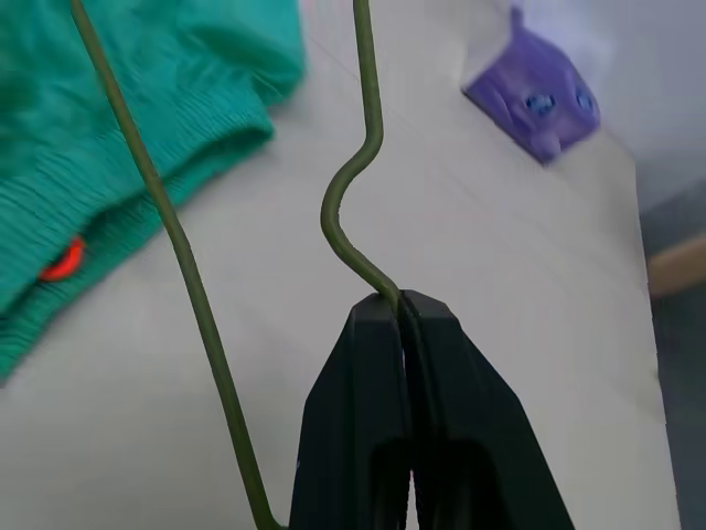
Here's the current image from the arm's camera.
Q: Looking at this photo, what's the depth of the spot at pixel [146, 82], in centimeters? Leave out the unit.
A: 17.9
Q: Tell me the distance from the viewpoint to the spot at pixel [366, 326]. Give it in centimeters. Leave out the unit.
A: 7.7
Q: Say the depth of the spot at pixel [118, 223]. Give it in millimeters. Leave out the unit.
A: 152
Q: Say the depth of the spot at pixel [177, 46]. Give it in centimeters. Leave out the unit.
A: 19.6
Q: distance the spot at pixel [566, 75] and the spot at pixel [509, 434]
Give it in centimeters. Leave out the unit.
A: 43.3
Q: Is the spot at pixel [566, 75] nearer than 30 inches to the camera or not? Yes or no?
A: Yes
